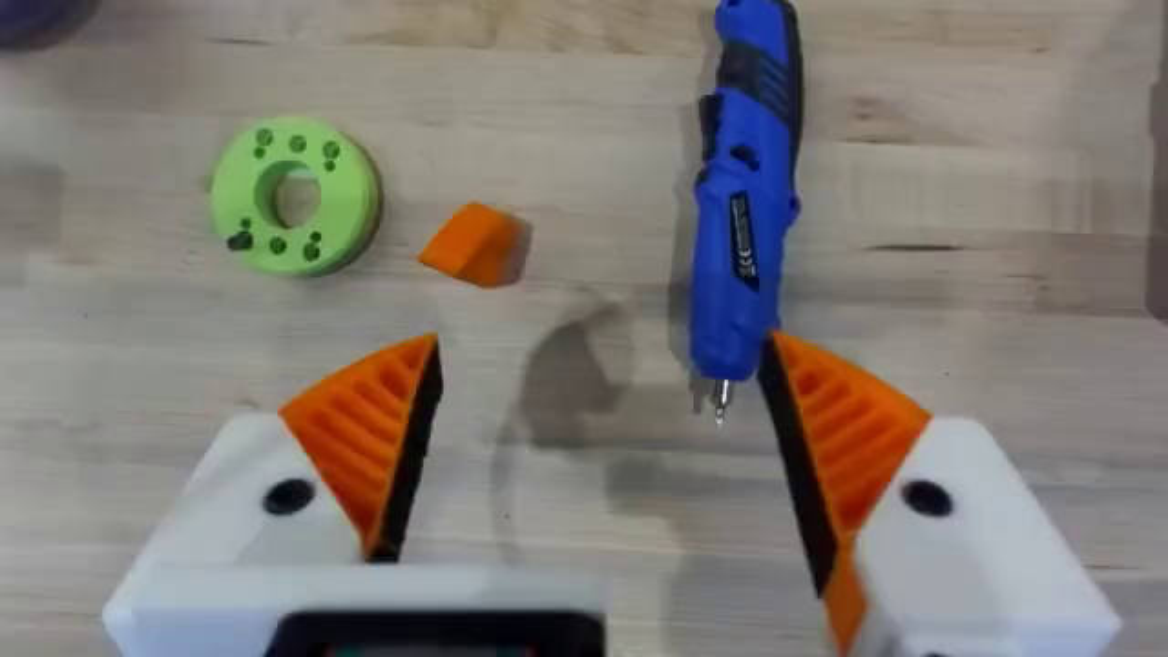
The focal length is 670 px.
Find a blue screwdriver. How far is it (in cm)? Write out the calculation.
Location: (749, 183)
Opposite edges: (698, 206), (797, 211)
Size in pixels = √((797 − 698)² + (211 − 206)²) = 99 px
Physical size ≈ 5.1 cm
Distance from the camera = focal length × physical size ÷ size in pixels = 670 × 5.1 ÷ 99 = 34.5 cm
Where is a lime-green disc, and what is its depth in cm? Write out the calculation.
Location: (296, 174)
Opposite edges: (210, 197), (380, 197)
Size in pixels = 380 − 210 = 170 px
Physical size ≈ 9.3 cm
Distance from the camera = focal length × physical size ÷ size in pixels = 670 × 9.3 ÷ 170 = 36.7 cm
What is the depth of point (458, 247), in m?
0.303
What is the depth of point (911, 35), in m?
0.376
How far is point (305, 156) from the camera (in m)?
0.367
